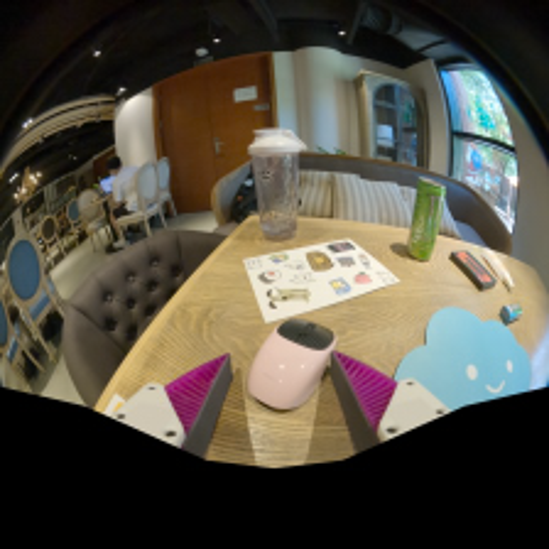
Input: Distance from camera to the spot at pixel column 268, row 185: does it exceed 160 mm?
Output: Yes
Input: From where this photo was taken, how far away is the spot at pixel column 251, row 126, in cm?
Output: 243.2 cm
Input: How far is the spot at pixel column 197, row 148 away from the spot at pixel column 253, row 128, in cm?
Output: 89.7 cm
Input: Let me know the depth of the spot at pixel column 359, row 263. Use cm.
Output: 34.2 cm
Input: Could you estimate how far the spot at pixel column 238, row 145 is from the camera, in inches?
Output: 102.7 in
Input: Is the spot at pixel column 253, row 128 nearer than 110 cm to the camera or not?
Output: No
